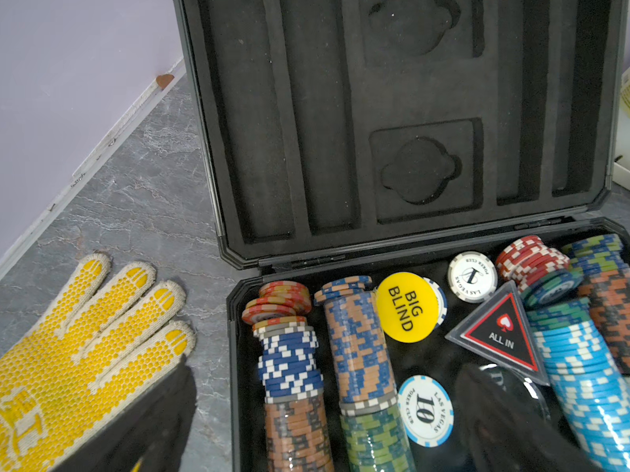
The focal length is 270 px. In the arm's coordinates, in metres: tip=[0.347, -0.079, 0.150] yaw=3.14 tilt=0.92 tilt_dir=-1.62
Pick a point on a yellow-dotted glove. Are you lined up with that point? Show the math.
Yellow-dotted glove: at (93, 354)
Going straight down, the gripper lands at: (310, 375)
Offset right in the picture ≈ -0.173 m
Offset up in the picture ≈ 0.015 m
Picture right, in the arm's axes = (cos(yaw), sin(yaw)) = (cos(3.14), sin(3.14)) = (-1.000, 0.002)
Picture up, in the arm's axes = (-sin(yaw), cos(yaw)) = (-0.002, -1.000)
Move = offset right × picture right + offset up × picture up = -0.173 × (-1.000, 0.002) + 0.015 × (-0.002, -1.000) = (0.173, -0.015) m
Goal = tip + move = (0.347, -0.079) + (0.173, -0.015) = (0.520, -0.094) m
Length of the move = √(0.173² + (-0.015)²) = 0.174 m
Lined up (within 0.02 m)? 0.174 ≥ 0.02, so no
